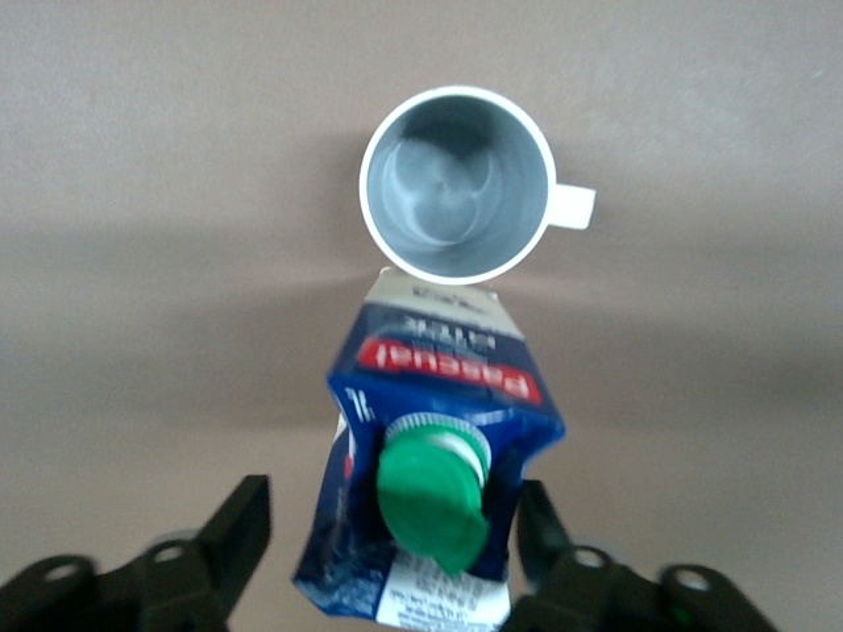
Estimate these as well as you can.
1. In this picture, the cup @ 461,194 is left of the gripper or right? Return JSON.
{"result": "right"}
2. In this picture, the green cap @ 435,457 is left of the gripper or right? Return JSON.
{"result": "right"}
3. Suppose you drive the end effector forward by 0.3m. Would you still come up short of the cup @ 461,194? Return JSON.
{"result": false}
